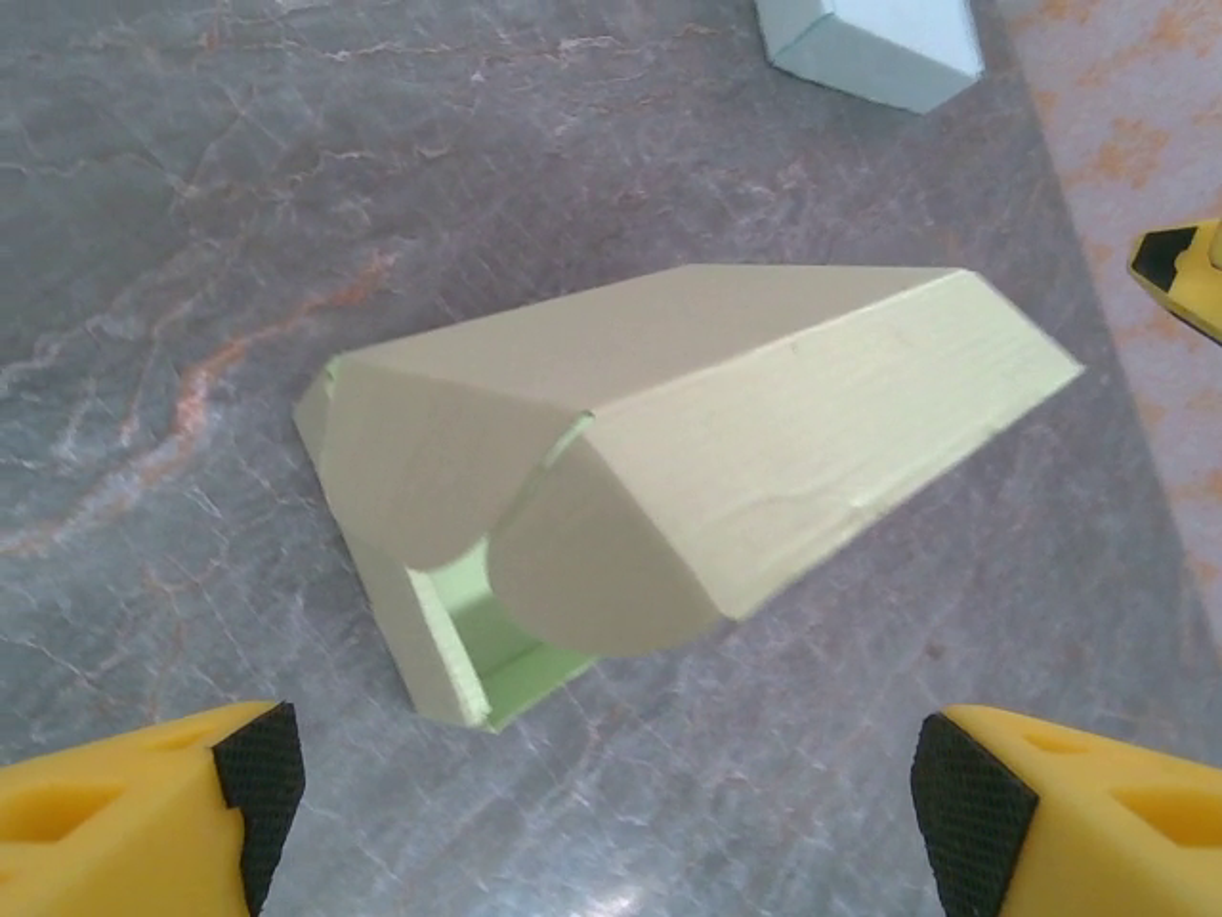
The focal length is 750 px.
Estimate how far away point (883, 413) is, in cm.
15.3
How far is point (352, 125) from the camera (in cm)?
25.7
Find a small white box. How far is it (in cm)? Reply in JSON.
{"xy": [892, 52], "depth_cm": 41.0}
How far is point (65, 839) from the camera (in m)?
0.060
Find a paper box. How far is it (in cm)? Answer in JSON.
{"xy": [575, 478], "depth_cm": 12.7}
